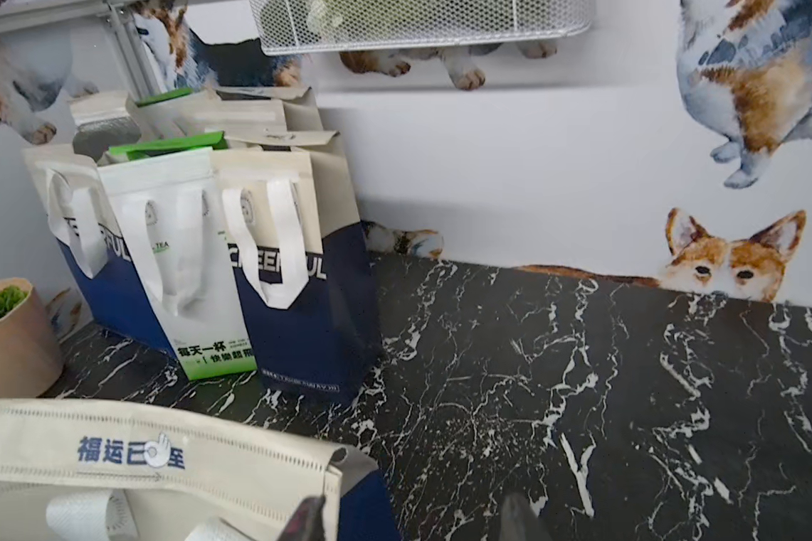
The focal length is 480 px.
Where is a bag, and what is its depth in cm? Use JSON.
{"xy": [161, 190], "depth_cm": 49.9}
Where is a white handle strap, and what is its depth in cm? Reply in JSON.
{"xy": [90, 515], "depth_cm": 21.7}
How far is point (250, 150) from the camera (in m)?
0.45
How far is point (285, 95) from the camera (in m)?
0.64
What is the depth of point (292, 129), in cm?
65.8
